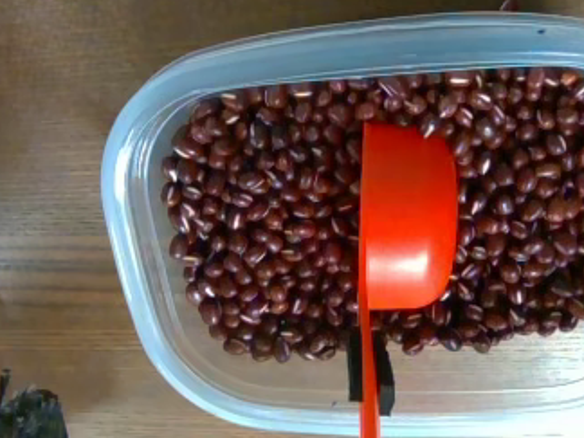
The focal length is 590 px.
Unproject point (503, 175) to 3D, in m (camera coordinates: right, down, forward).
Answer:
(0.063, -0.013, 0.168)

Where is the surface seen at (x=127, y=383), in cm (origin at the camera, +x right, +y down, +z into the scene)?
(-7.9, 7.9, 29.4)

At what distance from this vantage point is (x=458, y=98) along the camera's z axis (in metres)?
0.162

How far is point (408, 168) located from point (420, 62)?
0.033 meters

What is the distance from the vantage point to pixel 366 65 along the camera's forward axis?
144 millimetres

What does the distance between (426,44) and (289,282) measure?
0.088 metres

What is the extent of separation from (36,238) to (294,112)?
0.159 meters

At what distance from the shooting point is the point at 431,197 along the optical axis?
163mm

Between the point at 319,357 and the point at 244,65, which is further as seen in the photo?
the point at 319,357

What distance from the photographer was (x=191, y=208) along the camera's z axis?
18.2 centimetres

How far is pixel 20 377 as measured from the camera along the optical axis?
307mm

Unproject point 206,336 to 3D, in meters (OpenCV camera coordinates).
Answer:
(-0.027, 0.038, 0.196)

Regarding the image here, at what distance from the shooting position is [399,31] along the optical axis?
0.459 ft

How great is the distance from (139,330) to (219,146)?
6.1 cm

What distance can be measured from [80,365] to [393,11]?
0.220 meters

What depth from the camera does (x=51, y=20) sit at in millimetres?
233

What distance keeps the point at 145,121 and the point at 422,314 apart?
10.5 cm

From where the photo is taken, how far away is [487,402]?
0.568 ft

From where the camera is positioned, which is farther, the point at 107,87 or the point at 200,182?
the point at 107,87

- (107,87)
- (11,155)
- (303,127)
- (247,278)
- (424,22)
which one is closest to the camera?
(424,22)

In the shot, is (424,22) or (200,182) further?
(200,182)

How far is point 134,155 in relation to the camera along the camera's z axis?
16.3cm

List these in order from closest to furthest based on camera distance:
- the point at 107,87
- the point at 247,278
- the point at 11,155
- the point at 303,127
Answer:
the point at 303,127
the point at 247,278
the point at 107,87
the point at 11,155
